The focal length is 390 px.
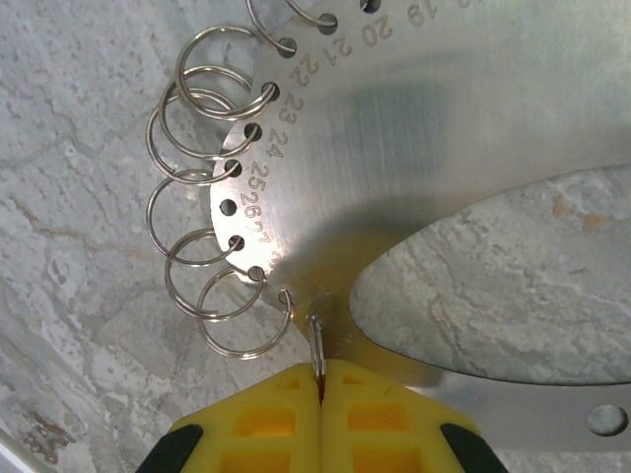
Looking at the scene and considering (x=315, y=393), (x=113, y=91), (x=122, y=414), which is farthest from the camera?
(x=122, y=414)

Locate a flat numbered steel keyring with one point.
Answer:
(443, 118)

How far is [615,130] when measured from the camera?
0.259ft

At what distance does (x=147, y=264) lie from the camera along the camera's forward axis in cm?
10.6

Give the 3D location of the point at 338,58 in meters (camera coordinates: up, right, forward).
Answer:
(0.039, 0.005, 0.084)

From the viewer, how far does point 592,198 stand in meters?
0.08

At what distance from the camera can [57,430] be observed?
0.13m

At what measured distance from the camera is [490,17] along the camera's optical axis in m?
0.08

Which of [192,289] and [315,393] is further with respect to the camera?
[192,289]

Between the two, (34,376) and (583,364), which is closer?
(583,364)

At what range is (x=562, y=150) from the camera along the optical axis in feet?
0.27

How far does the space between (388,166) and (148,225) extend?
0.213ft

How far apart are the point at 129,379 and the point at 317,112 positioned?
9.6cm

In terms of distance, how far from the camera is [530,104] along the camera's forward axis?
8.0cm

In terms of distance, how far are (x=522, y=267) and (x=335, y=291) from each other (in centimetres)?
4.4

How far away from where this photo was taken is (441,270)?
93 millimetres

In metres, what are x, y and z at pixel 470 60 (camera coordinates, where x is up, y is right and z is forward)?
(0.037, 0.032, 0.080)

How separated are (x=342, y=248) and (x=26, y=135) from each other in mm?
91
